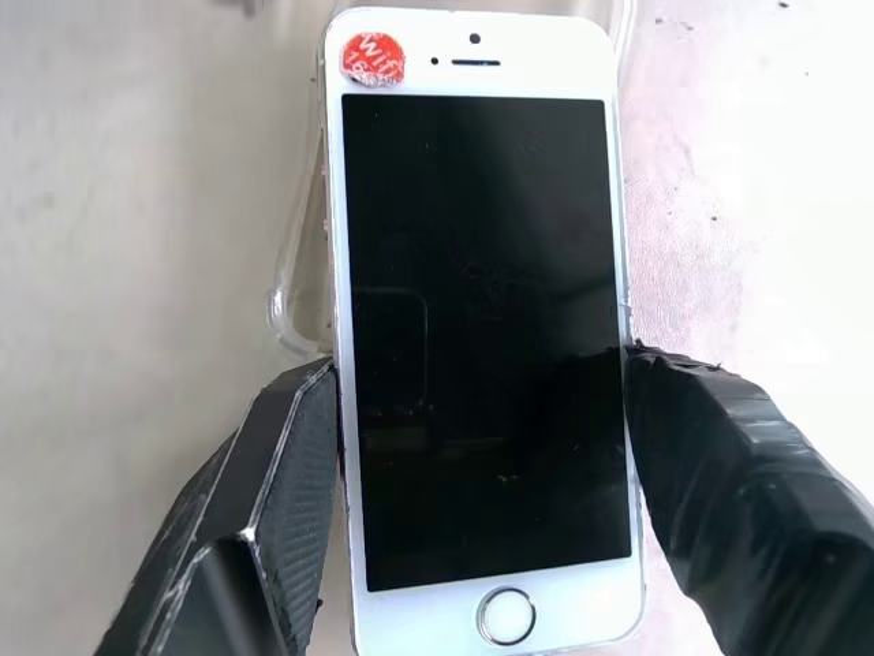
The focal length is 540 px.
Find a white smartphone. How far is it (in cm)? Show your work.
Pixel: (475, 274)
Opposite edges: (333, 337), (627, 321)
Apparent span = √((627 − 333)² + (337 − 321)²) = 294 px
Physical span ≈ 5.3 cm
Depth = focal length × physical span ÷ apparent span = 540 × 5.3 ÷ 294 = 9.7 cm
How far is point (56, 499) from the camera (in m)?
0.095
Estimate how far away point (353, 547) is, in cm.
9.0
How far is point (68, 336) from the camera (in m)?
0.096
